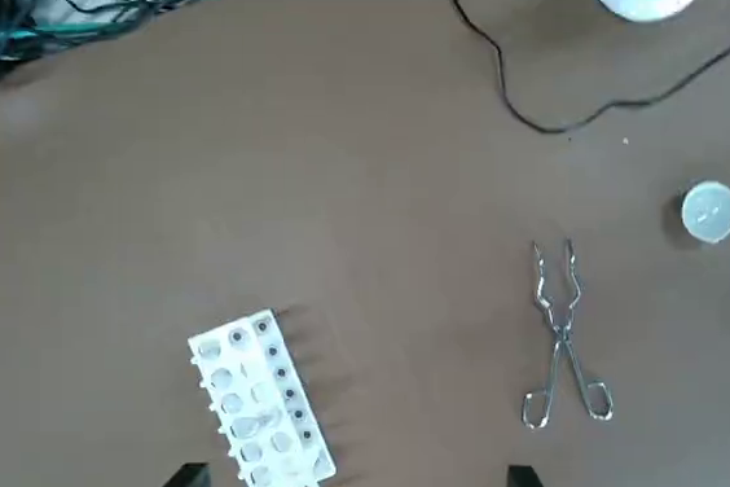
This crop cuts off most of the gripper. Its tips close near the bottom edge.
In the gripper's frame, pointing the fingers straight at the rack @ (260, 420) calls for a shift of 13.3 cm to the left and 11.4 cm down.
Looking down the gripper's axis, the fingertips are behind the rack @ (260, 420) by 36.0 cm.
